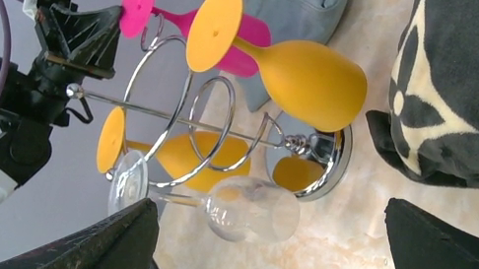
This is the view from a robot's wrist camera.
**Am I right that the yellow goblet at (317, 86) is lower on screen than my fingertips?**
nope

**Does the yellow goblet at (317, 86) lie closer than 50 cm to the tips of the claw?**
yep

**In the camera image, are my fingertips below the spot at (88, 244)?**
nope

